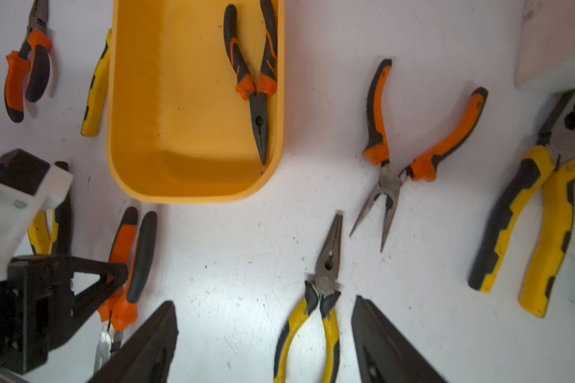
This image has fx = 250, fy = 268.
Looking from the camera, on which side of the orange plier @ 119,310 would you fail to find the pliers @ 549,168, left or right?
left
If this photo were flipped horizontally, which side of the orange plier @ 119,310 would the pliers @ 549,168 appear on, right or left?
left
